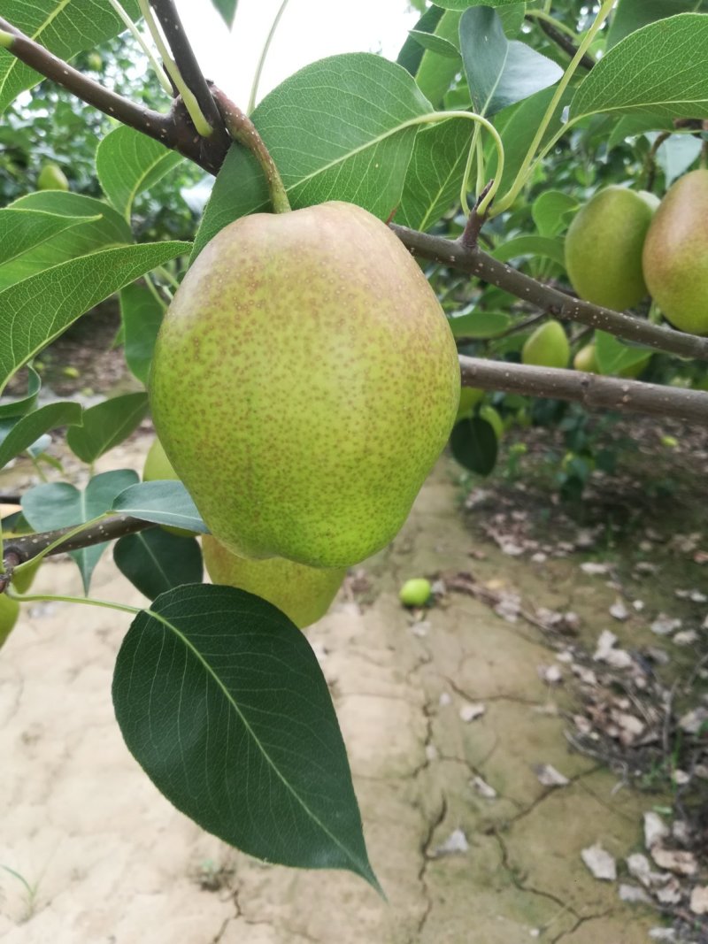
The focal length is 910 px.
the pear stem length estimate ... 3.7 centimetres
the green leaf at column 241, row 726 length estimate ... 11.4 centimetres
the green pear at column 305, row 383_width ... 9.0 centimetres
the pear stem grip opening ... 0.4 centimetres
